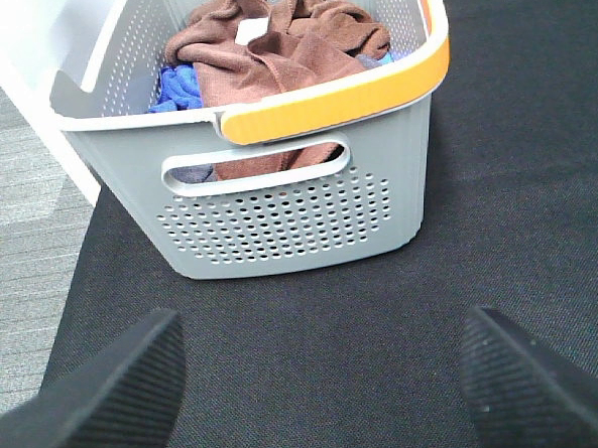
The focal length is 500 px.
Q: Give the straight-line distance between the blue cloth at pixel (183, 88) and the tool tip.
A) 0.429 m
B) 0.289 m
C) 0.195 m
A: A
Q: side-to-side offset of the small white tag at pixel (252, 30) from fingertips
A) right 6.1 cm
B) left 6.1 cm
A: B
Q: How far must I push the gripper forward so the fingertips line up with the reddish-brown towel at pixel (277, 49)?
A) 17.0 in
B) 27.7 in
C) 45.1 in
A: A
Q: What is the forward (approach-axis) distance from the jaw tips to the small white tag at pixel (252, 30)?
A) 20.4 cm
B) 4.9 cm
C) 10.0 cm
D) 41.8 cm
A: D
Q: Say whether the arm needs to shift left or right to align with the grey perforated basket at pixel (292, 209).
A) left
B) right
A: A
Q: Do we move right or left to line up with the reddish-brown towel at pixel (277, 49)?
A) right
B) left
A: B
